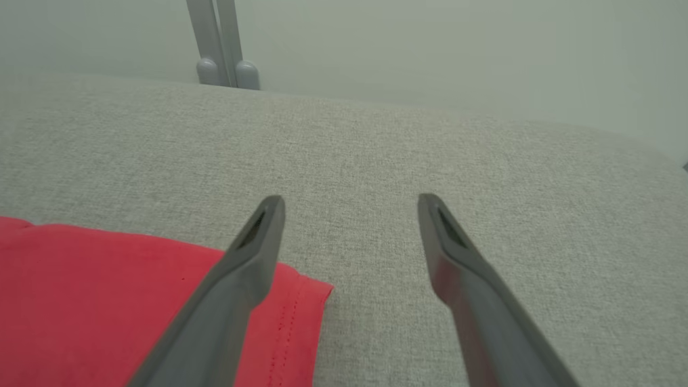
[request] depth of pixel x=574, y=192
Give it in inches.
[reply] About 10.0 in from the camera.
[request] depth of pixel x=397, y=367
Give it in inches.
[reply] About 6.2 in from the camera.
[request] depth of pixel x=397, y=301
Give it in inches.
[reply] About 7.1 in from the camera.
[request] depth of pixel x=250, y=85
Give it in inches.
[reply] About 24.1 in from the camera.
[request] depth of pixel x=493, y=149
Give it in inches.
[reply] About 11.1 in from the camera.
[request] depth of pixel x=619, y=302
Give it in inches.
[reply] About 7.7 in from the camera.
